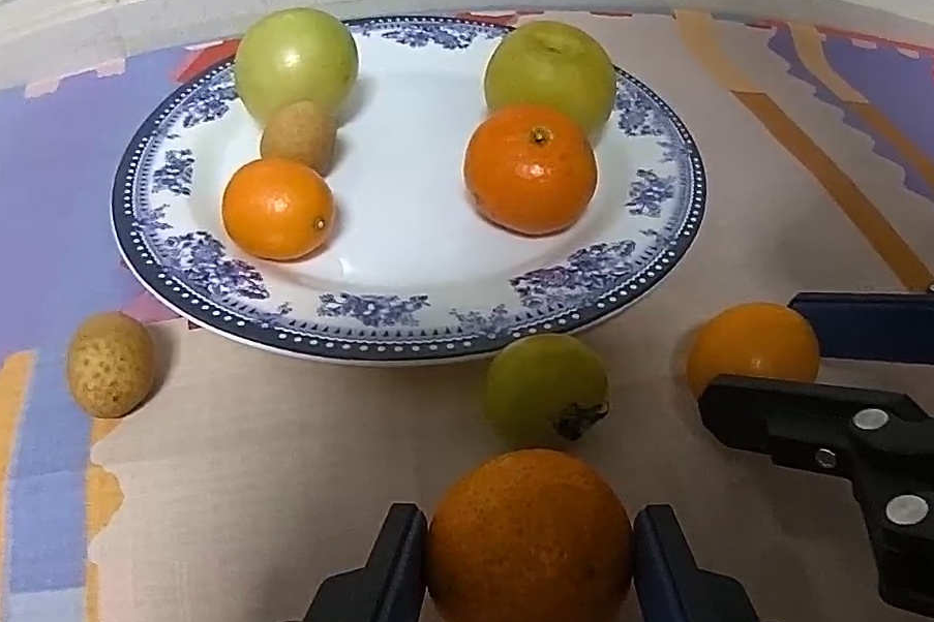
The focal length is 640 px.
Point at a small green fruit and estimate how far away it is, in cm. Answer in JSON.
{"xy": [545, 387], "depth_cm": 14.2}
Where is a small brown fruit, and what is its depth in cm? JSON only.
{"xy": [109, 364], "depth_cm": 13.6}
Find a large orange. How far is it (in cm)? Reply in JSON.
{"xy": [530, 550], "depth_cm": 10.1}
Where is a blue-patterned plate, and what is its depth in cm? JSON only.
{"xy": [646, 248], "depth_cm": 19.3}
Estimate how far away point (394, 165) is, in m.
0.22
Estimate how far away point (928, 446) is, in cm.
9.3
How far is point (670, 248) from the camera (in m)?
0.19
